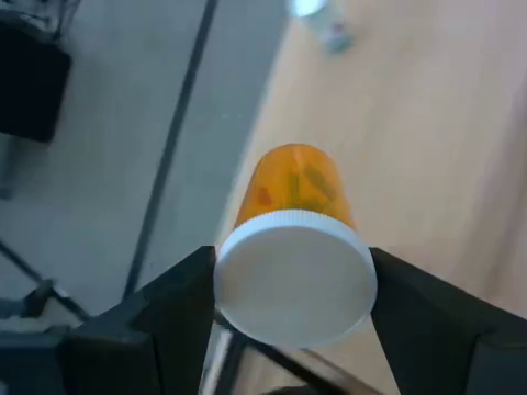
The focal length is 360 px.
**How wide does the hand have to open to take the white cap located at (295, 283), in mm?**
Maybe 41 mm.

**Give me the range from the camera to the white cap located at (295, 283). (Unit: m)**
Depth: 0.090 m.

